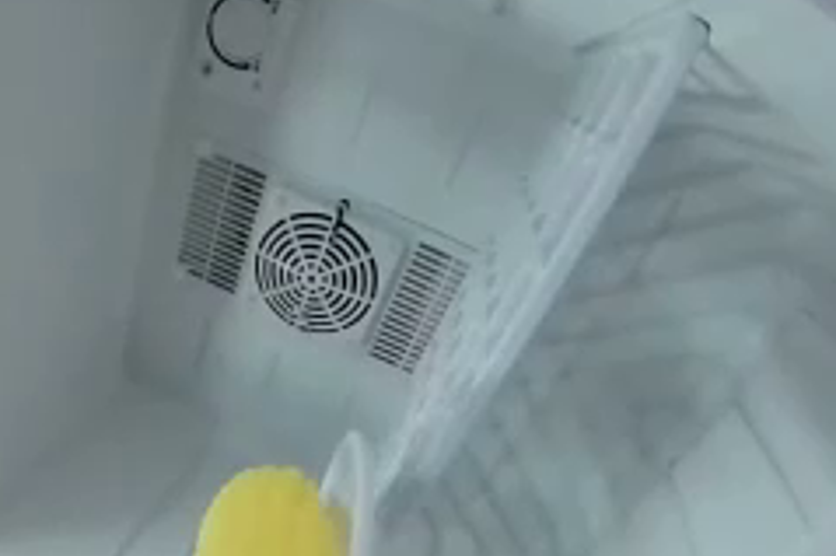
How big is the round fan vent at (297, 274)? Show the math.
Physical size ≈ 7.9 cm
Opposite edges: (256, 281), (374, 264)
Apparent size = sqrt((374 - 256)^2 + (281 - 264)^2) = 119 px
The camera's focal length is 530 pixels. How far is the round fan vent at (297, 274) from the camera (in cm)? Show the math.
Depth = focal length * physical size / apparent size = 530 * 7.9 / 119 = 35.2 cm
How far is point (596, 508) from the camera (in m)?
0.356
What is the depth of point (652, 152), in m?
0.258
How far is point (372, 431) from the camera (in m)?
0.392
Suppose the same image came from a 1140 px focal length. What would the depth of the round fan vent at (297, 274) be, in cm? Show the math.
Depth = focal length * physical size / apparent size = 1140 * 7.9 / 119 = 75.7 cm
